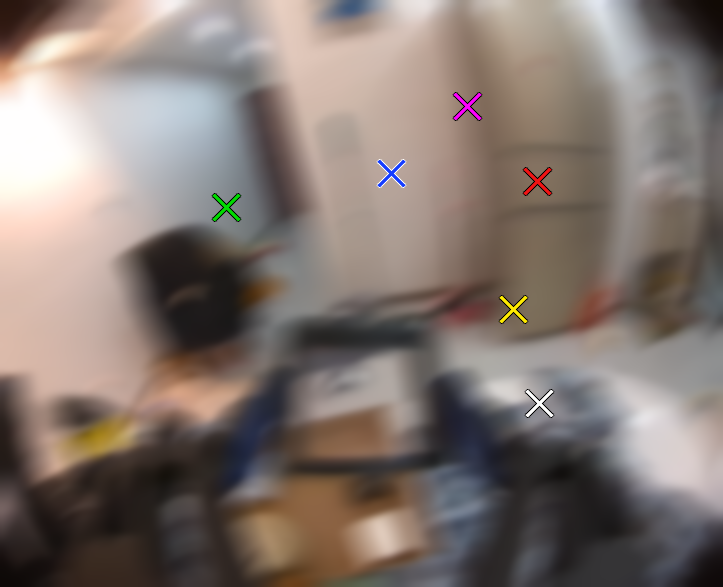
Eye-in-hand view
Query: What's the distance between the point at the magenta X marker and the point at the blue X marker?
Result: about 55.0 cm
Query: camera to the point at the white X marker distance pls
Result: about 29.2 cm
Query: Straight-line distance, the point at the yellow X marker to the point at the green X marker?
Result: about 287.7 cm
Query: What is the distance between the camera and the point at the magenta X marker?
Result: about 105.0 cm
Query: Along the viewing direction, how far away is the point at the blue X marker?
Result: about 131.7 cm
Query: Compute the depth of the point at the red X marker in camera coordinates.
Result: about 83.0 cm
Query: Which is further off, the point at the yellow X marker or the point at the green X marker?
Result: the point at the green X marker
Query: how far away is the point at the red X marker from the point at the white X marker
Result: about 91.5 cm
